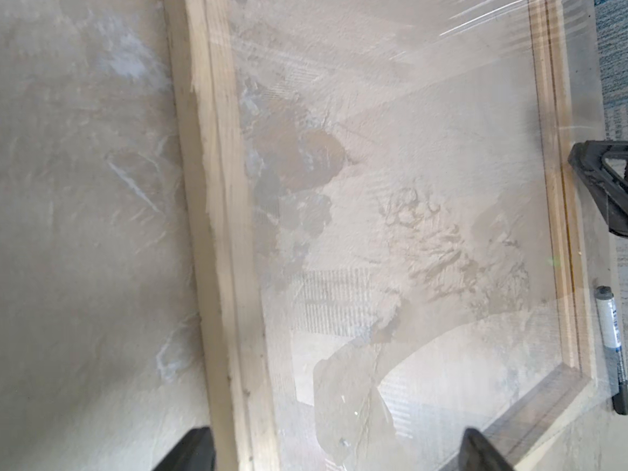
[INFO] the spot at (361, 112) observed depth: 0.18 m
[INFO] the spot at (187, 442) observed depth: 0.09 m
[INFO] the spot at (219, 377) observed depth: 0.12 m
[INFO] the spot at (326, 215) observed depth: 0.17 m
[INFO] the spot at (48, 353) observed depth: 0.11 m
[INFO] the spot at (375, 75) observed depth: 0.19 m
